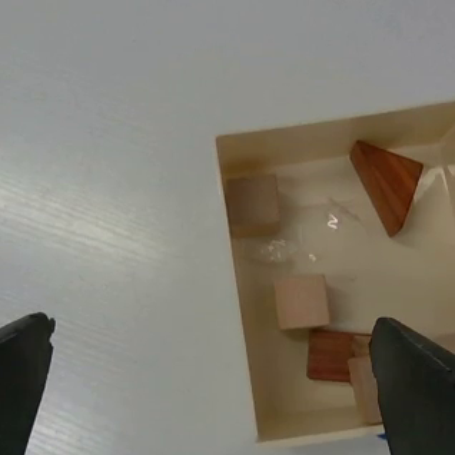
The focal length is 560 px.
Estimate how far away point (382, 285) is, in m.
0.357
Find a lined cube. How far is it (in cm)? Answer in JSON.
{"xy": [301, 298], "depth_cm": 32.5}
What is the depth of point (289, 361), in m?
0.353
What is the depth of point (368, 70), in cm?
37.7
